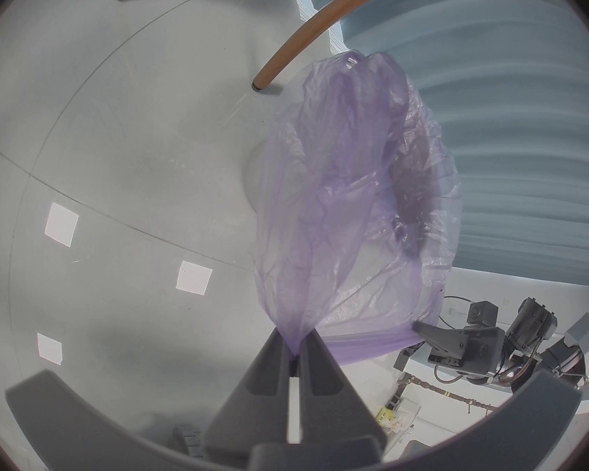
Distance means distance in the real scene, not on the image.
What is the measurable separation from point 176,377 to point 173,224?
27.9 cm

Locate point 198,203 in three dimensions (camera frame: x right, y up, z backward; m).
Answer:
(-0.147, 0.048, -0.252)

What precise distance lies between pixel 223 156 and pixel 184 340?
0.316 metres

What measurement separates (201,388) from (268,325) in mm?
196

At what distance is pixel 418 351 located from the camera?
4.344 ft

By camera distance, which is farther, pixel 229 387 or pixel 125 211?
pixel 229 387

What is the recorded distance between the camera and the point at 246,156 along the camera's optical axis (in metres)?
0.290

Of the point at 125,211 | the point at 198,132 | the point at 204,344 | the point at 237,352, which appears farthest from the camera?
the point at 237,352

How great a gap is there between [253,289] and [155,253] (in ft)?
0.588

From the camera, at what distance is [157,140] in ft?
0.655

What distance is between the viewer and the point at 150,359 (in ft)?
0.686

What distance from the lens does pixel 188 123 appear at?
22.3 cm

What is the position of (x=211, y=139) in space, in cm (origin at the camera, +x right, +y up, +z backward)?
(-13.2, 15.4, -25.0)

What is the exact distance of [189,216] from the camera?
244mm

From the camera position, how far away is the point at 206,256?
0.879 ft

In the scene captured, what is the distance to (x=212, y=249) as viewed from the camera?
27.2 cm

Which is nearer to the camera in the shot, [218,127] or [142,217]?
[142,217]

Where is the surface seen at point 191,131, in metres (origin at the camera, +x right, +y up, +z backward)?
(-0.158, 0.160, -0.228)

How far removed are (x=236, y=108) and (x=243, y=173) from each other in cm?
12.0

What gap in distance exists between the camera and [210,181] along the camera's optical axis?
0.259m

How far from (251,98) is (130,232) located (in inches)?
11.90

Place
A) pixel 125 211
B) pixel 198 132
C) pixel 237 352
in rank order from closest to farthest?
pixel 125 211 → pixel 198 132 → pixel 237 352
